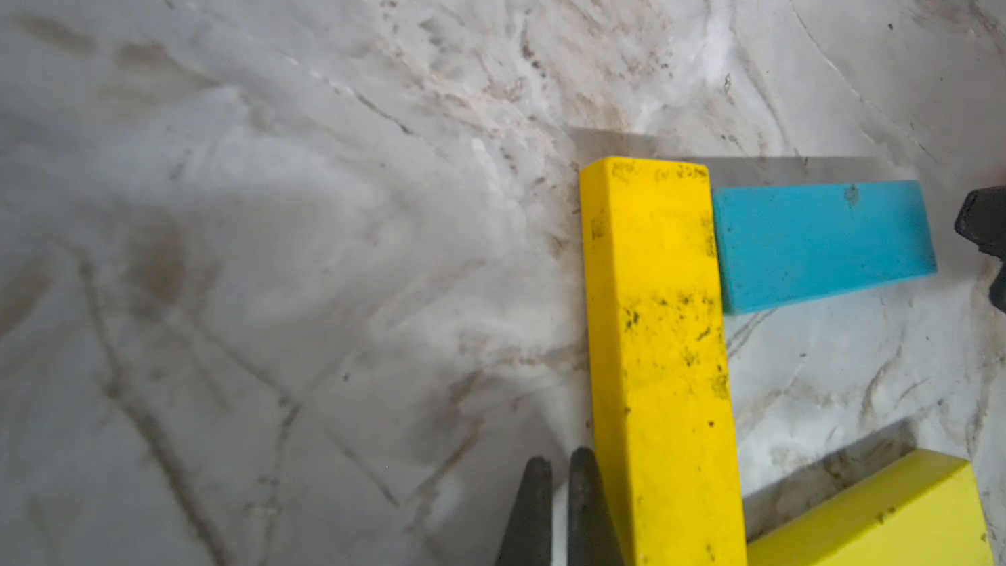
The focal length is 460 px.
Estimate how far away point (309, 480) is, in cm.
8.2
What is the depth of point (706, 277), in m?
0.108
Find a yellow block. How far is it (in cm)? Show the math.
Position in the image: (662, 402)
Opposite edges: (592, 390), (727, 378)
Size in pixels = sqrt((727 - 592)^2 + (390 - 378)^2) = 136 px
Real size: about 3.1 cm
Depth = focal length * real size / size in pixels = 460 * 3.1 / 136 = 10.5 cm
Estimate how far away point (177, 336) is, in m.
0.078
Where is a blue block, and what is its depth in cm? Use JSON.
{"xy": [806, 241], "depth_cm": 12.3}
